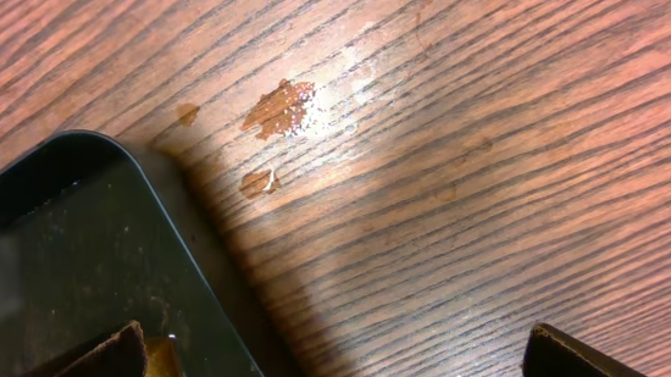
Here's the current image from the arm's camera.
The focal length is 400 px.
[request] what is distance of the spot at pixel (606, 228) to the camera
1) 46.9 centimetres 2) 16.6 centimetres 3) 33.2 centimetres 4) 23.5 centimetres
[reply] 2
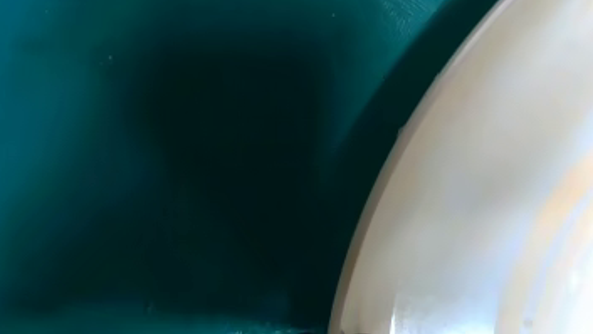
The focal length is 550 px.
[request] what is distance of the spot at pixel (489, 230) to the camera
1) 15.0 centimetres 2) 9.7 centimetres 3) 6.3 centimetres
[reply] 2
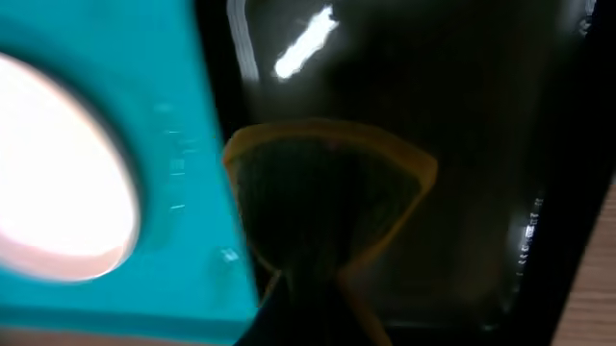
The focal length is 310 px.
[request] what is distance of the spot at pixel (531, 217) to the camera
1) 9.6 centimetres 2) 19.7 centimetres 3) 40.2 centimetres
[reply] 2
